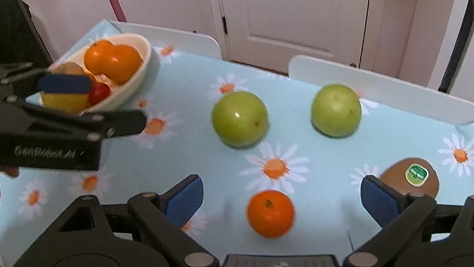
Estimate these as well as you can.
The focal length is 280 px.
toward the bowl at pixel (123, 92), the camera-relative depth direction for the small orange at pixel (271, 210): farther
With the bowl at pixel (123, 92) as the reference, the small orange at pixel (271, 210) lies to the right in the picture.
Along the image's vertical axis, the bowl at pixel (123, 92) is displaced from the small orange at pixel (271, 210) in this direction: up.
